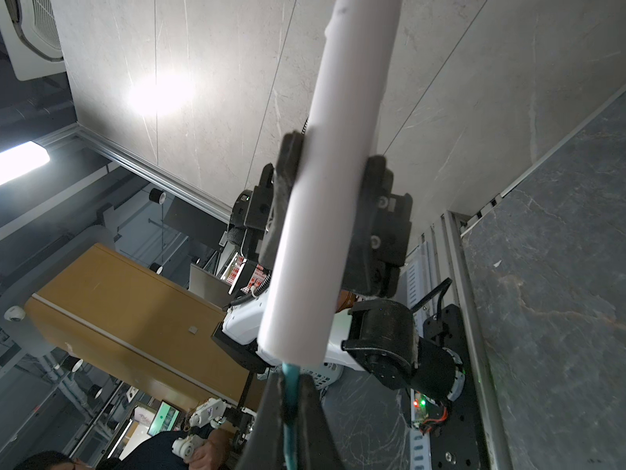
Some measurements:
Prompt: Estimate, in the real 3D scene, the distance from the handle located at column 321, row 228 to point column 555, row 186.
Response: 408 mm

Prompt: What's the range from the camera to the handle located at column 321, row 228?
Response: 81 mm

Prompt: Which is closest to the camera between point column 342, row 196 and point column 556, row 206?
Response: point column 342, row 196

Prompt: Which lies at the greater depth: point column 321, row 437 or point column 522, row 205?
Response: point column 522, row 205

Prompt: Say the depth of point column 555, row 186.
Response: 353 mm

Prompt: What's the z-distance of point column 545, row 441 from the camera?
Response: 243 mm

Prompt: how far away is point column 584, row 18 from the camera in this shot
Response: 363 mm

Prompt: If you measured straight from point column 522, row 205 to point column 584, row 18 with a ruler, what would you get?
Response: 224 mm

